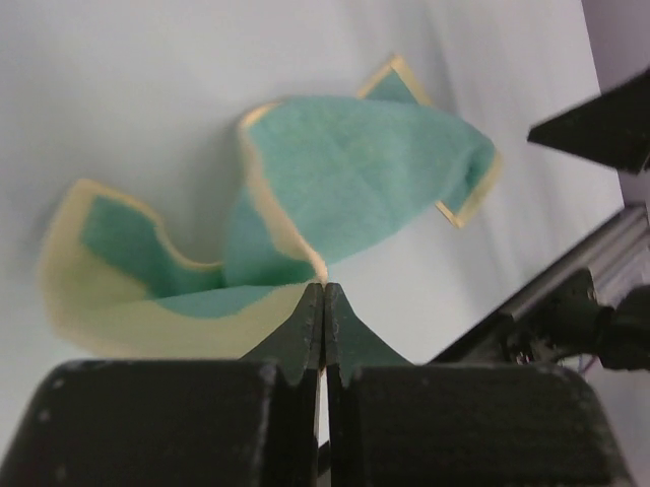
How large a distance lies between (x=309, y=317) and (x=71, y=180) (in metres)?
0.219

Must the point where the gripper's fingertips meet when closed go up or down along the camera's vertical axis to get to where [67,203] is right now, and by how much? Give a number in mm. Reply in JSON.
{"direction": "up", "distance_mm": 42}

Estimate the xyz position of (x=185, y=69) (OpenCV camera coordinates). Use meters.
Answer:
(-0.100, -0.124, 0.282)

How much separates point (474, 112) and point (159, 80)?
1.075 feet

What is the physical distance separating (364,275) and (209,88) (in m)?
0.200

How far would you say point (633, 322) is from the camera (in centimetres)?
40.1

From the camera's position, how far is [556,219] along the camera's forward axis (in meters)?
0.522

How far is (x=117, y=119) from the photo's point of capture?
261 millimetres

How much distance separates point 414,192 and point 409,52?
0.140 meters

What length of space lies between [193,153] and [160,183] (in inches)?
1.24

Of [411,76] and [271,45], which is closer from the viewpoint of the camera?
[271,45]

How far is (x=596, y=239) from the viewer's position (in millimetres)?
574

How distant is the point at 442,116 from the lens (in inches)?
14.89

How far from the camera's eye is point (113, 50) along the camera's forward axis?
0.259 meters

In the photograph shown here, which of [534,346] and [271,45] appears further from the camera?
[534,346]

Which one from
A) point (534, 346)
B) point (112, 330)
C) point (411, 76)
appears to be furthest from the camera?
point (534, 346)

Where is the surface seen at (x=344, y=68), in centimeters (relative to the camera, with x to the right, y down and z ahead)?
(1.7, -15.5, 35.1)

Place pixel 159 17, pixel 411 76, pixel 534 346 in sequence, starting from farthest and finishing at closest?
pixel 534 346
pixel 411 76
pixel 159 17

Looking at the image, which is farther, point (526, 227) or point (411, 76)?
point (526, 227)

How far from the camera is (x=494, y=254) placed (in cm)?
45.6

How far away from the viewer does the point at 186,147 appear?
0.927ft

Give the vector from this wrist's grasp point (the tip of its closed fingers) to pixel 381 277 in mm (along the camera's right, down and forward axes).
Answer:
(54, 15, 222)

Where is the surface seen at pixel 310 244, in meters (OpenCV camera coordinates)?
(-0.013, 0.001, 0.325)

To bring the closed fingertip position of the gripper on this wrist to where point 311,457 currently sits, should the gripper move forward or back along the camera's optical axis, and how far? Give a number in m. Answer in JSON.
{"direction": "back", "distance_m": 0.083}

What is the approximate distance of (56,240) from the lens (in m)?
0.241

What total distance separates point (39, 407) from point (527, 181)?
542 millimetres

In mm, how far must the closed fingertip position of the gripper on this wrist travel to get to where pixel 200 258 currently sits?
165
